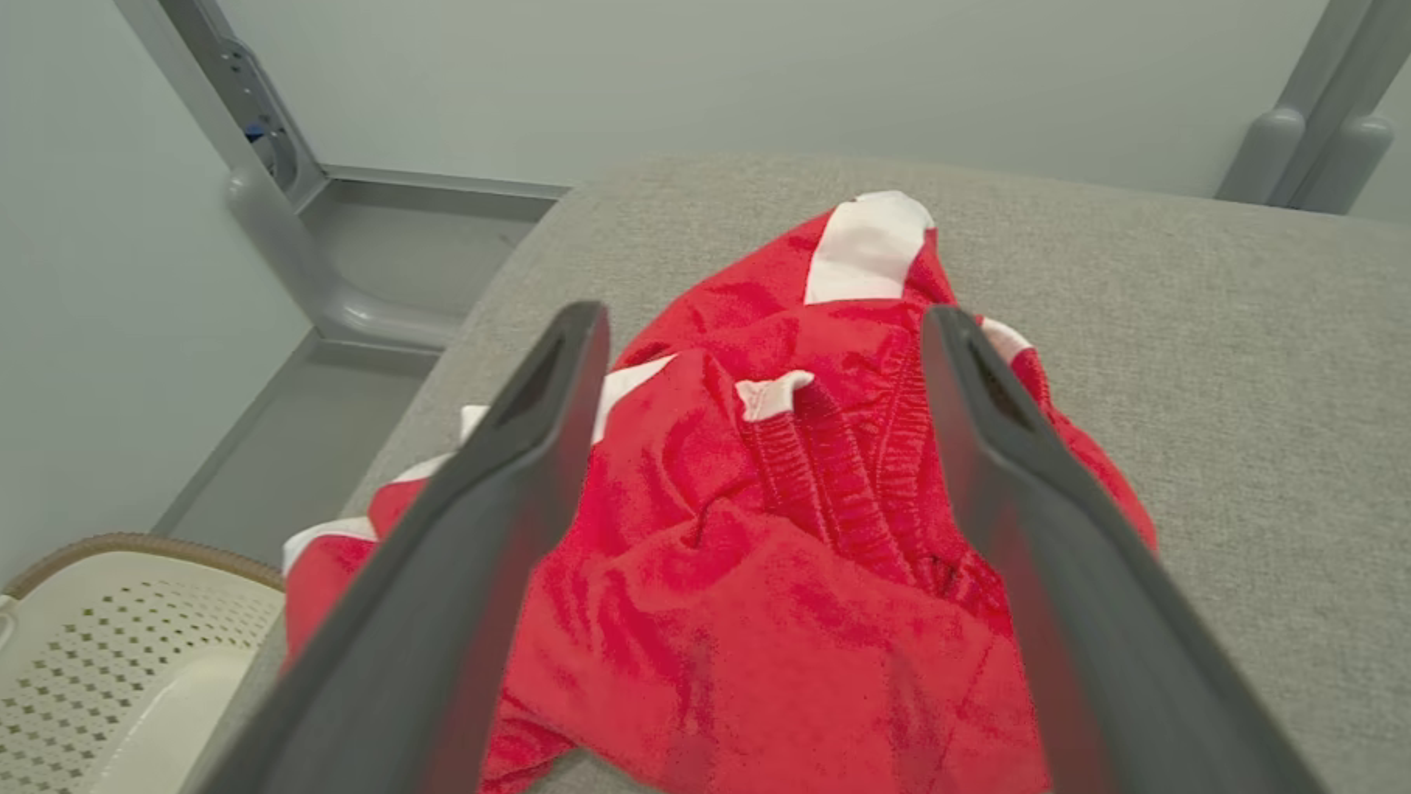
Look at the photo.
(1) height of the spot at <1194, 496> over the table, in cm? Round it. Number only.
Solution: 0
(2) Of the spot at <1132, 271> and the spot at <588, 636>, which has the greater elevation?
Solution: spot at <588, 636>
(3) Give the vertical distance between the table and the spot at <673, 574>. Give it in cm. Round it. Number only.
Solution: 3
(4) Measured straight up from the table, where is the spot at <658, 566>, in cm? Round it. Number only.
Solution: 3
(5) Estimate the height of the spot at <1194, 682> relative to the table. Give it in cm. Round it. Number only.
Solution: 17
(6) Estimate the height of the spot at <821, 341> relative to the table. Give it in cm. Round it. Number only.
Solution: 2
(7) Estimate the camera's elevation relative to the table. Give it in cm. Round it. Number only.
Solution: 23
